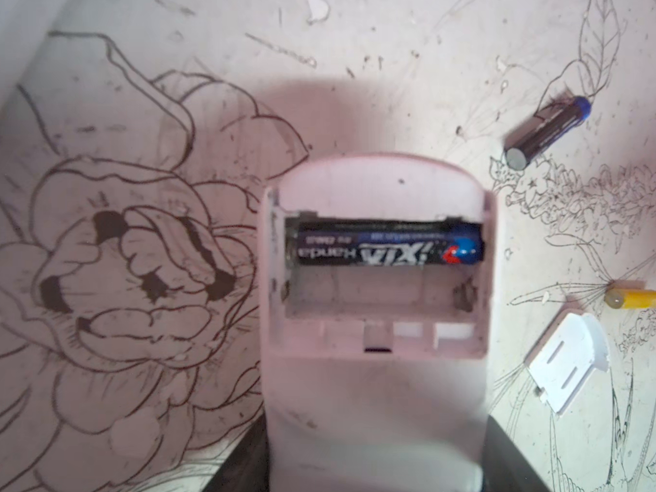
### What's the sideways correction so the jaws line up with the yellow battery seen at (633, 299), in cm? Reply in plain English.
Something like 15 centimetres right.

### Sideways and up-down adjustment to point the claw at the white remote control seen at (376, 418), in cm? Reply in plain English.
It needs 0 centimetres right and 2 centimetres up.

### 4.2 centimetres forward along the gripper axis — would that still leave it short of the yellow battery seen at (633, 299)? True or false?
True

